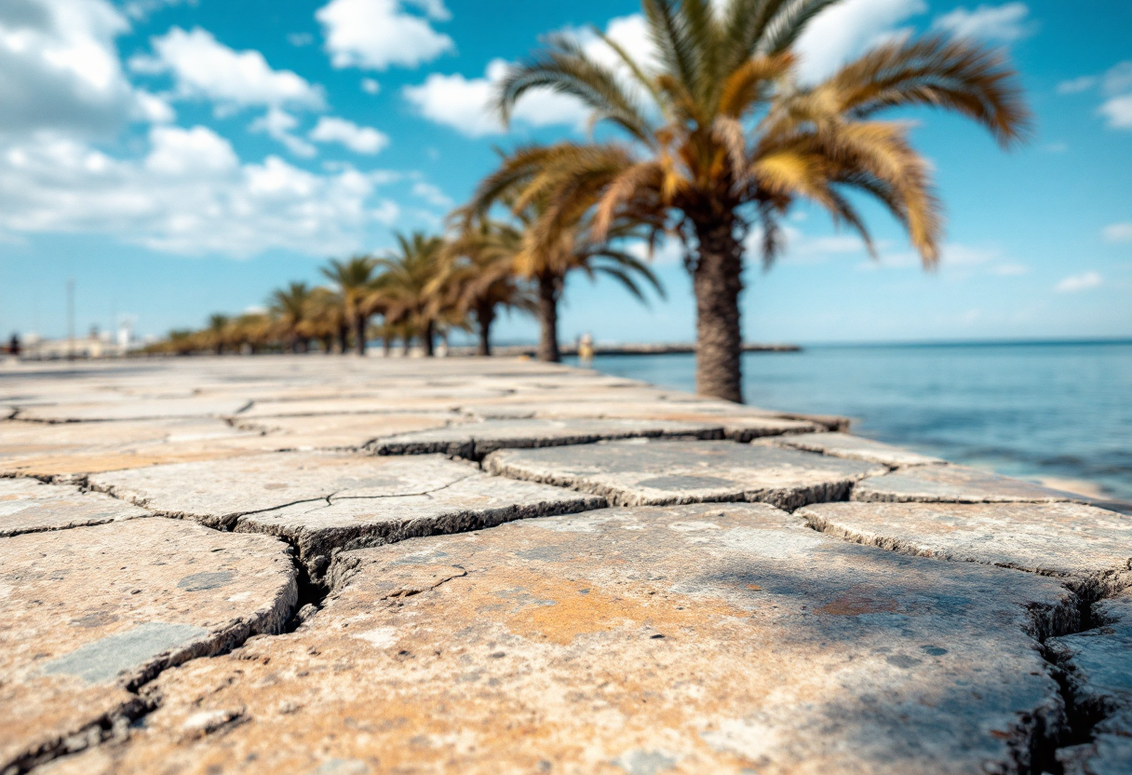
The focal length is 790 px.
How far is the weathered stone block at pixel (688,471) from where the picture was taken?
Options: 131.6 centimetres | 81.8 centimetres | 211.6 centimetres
211.6 centimetres
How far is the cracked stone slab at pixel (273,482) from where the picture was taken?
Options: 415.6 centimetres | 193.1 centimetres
193.1 centimetres
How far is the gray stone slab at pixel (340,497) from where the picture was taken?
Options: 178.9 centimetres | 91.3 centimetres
178.9 centimetres
